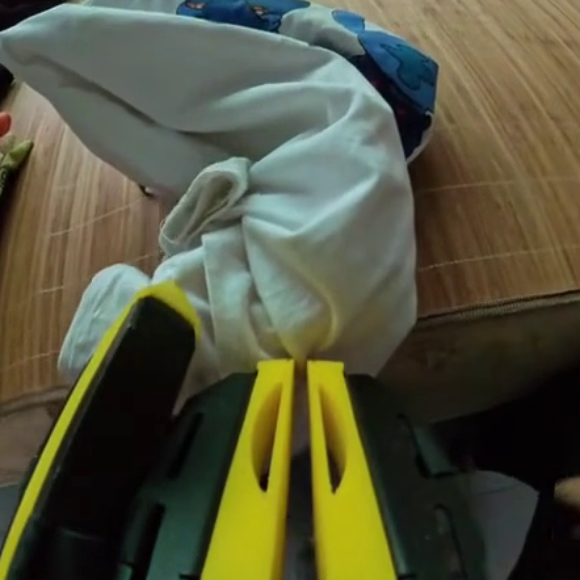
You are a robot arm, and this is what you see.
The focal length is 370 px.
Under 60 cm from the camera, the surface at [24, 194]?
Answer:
Yes.
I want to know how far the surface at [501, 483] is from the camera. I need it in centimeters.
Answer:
64.0 cm.
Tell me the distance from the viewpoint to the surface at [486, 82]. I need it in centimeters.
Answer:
34.2 cm.
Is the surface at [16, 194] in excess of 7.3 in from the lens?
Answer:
Yes.
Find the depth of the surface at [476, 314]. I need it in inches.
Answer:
9.8 in.
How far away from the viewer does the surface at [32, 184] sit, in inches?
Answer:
17.1 in.
